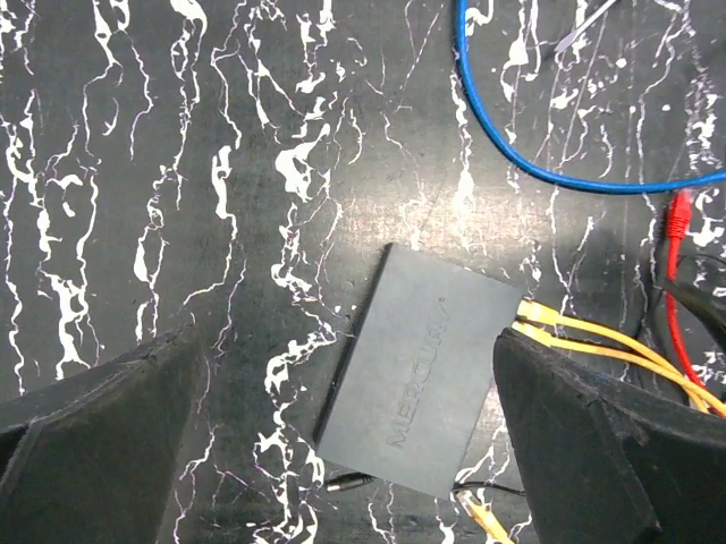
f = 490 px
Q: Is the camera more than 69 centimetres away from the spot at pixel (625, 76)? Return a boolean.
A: false
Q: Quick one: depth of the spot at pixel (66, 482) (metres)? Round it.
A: 0.08 metres
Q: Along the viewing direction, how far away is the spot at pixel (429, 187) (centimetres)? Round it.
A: 36 centimetres
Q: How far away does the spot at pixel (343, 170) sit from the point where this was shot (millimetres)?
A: 360 millimetres
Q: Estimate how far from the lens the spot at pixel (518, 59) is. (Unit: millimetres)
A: 368 millimetres
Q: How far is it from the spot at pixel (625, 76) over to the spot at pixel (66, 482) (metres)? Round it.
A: 0.43 metres
